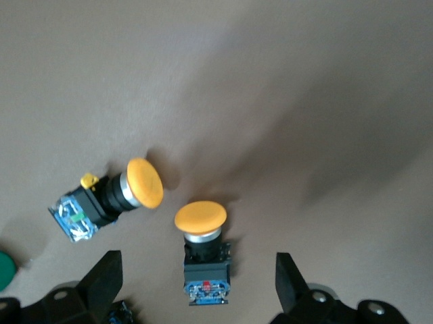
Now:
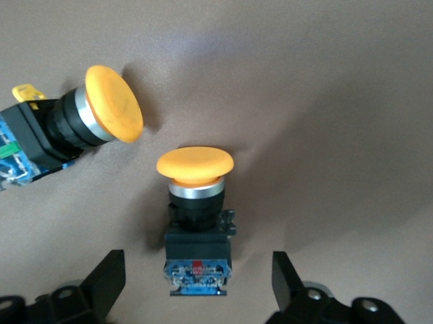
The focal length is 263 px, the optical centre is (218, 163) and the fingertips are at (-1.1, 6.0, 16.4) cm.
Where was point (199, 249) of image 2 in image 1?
[206, 274]
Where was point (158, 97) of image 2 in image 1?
[172, 169]
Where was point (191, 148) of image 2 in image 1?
[198, 204]
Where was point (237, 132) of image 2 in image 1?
[230, 187]
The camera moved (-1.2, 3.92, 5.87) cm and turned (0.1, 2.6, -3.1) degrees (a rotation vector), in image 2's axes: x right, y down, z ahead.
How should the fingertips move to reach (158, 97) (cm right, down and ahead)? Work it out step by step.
Match in image 1: (172, 169)
Lens distortion: small
Without the rotation = (172, 169) rotated by (-0.1, -2.6, 3.1) degrees = (159, 167)
Shift in y = 167 − 97 = 70 px
Pixels from centre = 167 − 163 = 4 px
Depth = (focal length × move down − pixels from centre × move ahead) / shift = (263 × 3.92 − 4 × 5.87) / 70 = (1030.96 − 23.48) / 70 = 1007.48 / 70 = 14.4 cm
Right of the camera = (x − centre x) × depth / focal length = (158 − 218) × 14.4 / 263 = -3.3 cm
Down from the camera = (y − centre y) × depth / focal length = (97 − 163) × 14.4 / 263 = -3.6 cm
Offset = (right, down, depth) − fingertips = (-3.3, -3.6, 14.4) − (-1.1, 6.0, 16.4) = (-2.2, -9.6, -2.0) cm
Between the fingers? no
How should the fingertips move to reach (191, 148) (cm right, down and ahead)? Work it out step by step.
Match in image 1: (198, 204)
Lens distortion: small
Without the rotation = (198, 204) rotated by (-0.1, -2.6, 3.1) degrees = (184, 203)
Shift in y = 203 − 148 = 55 px
Pixels from centre = 203 − 163 = 40 px
Depth = (focal length × move down − pixels from centre × move ahead) / shift = (263 × 3.92 − 40 × 5.87) / 55 = (1030.96 − 234.8) / 55 = 796.16 / 55 = 14.5 cm
Right of the camera = (x − centre x) × depth / focal length = (191 − 218) × 14.5 / 263 = -1.5 cm
Down from the camera = (y − centre y) × depth / focal length = (148 − 163) × 14.5 / 263 = -0.8 cm
Offset = (right, down, depth) − fingertips = (-1.5, -0.8, 14.5) − (-1.1, 6.0, 16.4) = (-0.4, -6.8, -1.9) cm
Between the fingers? no
